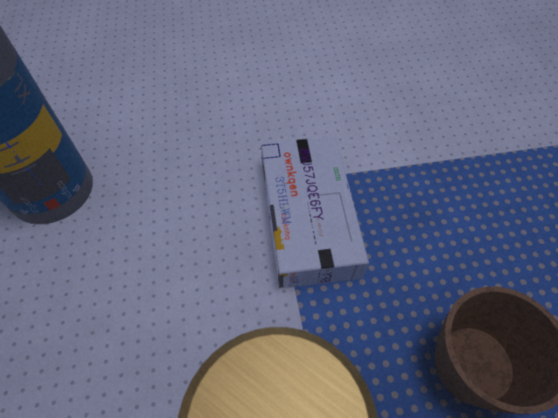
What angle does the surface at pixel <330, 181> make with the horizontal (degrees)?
Roughly 0 deg.
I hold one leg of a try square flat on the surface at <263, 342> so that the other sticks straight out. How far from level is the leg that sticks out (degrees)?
Roughly 90 deg.
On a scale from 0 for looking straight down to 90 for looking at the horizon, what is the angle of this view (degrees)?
Roughly 32 deg.
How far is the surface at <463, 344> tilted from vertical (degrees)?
Roughly 90 deg.
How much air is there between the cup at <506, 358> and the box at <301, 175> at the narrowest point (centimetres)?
Roughly 5.4 cm.
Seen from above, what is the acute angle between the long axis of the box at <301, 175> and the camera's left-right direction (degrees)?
Roughly 83 deg.
